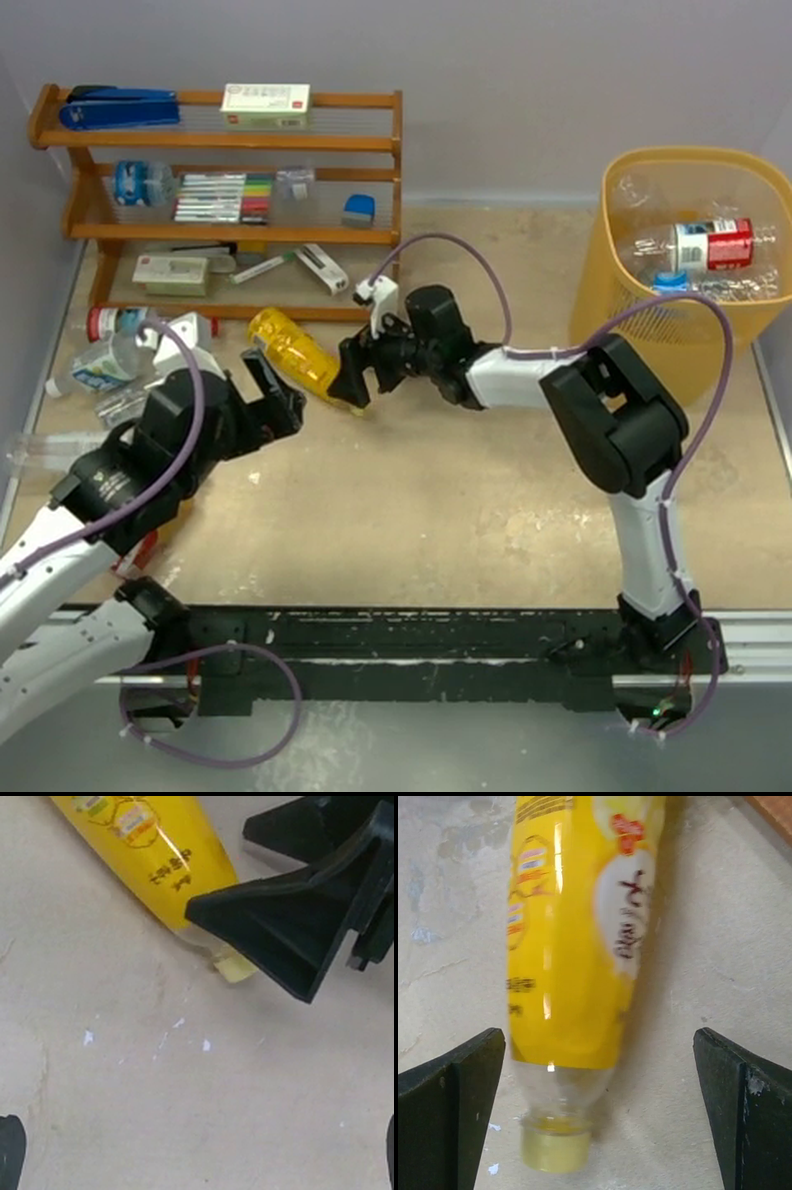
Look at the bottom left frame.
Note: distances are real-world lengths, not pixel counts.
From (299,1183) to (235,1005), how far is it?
0.120 metres

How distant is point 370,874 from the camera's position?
238 millimetres

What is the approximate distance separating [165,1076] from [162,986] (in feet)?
0.173

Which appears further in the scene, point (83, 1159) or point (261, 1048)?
point (261, 1048)

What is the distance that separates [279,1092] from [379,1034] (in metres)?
0.093

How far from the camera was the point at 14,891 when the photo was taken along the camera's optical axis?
0.332 m

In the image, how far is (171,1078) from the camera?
0.354 meters

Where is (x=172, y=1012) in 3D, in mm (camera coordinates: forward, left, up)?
(360, 14, -12)

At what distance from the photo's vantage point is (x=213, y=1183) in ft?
1.169

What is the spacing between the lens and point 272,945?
0.988 feet

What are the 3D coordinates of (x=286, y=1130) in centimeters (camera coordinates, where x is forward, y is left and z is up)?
(38.2, -5.7, -8.8)

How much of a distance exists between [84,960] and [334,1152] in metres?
0.203

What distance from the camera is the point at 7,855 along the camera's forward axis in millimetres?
333

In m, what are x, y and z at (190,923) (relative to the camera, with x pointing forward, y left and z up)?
(0.341, 0.003, 0.038)

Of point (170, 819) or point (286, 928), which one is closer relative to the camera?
point (286, 928)

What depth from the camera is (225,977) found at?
1.239 feet

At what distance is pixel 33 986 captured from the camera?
0.329 meters

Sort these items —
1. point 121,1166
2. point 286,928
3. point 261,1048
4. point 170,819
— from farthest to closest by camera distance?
point 261,1048
point 121,1166
point 170,819
point 286,928

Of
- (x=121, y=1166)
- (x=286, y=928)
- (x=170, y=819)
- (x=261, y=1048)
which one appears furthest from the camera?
(x=261, y=1048)

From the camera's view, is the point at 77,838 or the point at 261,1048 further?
the point at 261,1048

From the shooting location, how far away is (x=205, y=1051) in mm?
366

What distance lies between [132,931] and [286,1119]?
150 millimetres
